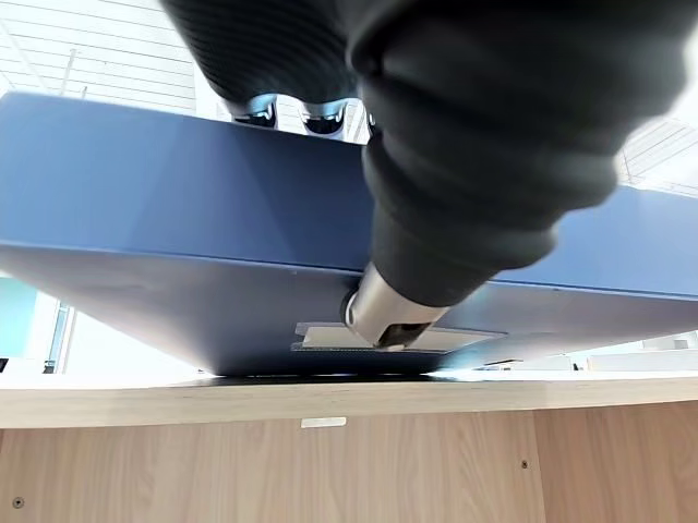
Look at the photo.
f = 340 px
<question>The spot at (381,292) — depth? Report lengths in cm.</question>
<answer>Close to 9.0 cm.</answer>
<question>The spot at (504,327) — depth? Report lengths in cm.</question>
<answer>Close to 15.7 cm.</answer>
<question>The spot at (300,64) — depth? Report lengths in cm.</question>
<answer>Close to 8.1 cm.</answer>
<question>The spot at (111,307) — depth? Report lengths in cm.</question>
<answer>Close to 11.6 cm.</answer>
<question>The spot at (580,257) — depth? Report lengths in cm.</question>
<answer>Close to 12.1 cm.</answer>
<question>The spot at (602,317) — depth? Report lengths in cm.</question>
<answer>Close to 14.7 cm.</answer>
